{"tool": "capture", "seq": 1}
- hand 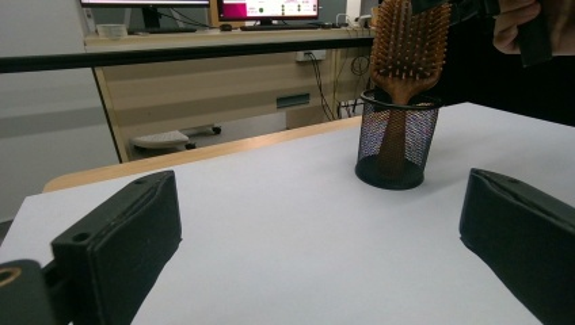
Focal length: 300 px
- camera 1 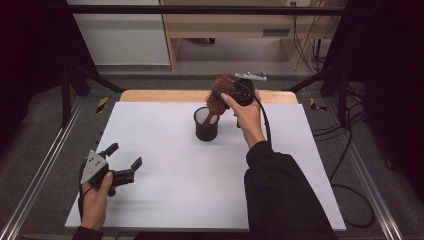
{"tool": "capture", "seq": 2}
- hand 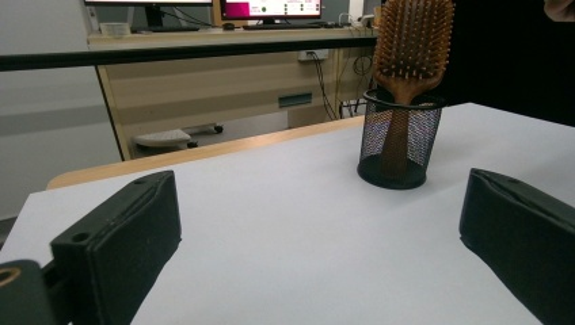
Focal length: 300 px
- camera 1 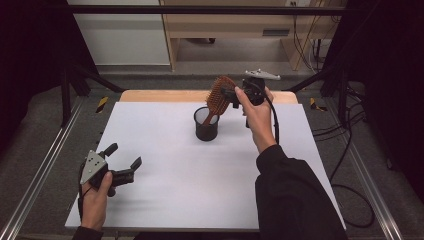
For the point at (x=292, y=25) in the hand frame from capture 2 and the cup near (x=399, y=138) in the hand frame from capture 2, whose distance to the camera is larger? The point at (x=292, y=25) in the hand frame from capture 2
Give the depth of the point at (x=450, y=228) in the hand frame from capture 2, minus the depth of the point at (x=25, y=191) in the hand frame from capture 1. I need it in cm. -89 cm
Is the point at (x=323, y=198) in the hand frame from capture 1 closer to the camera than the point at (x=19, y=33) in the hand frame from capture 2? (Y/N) Y
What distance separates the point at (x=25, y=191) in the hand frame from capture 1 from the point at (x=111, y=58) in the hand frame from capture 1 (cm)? Approximately 71 cm
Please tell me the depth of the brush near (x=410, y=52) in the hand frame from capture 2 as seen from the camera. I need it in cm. Approximately 33 cm
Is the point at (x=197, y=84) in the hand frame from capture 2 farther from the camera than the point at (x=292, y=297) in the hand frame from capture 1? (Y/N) Y
